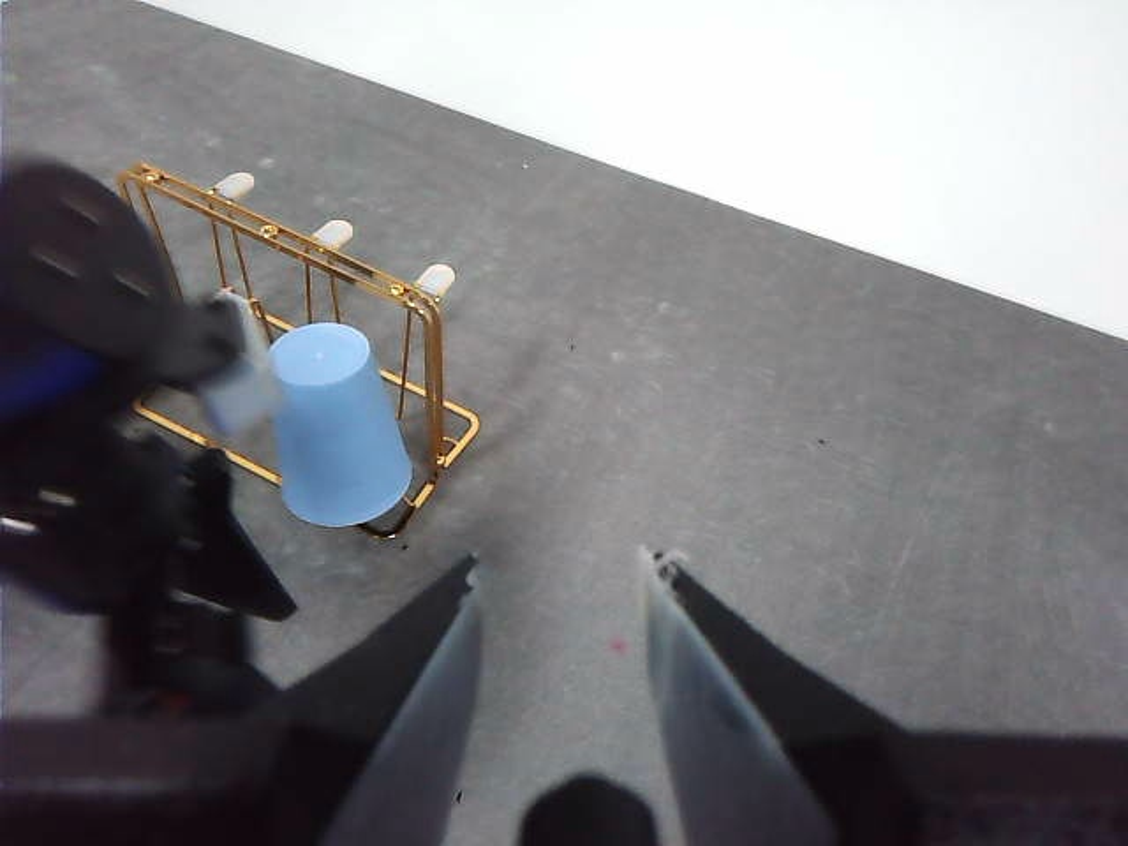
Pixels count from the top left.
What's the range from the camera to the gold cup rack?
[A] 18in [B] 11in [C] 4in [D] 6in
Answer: [A]
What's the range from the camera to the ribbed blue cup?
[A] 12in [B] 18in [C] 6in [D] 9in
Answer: [B]
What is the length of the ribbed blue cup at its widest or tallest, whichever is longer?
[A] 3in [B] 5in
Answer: [B]
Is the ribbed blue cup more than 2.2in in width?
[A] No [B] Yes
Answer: [B]
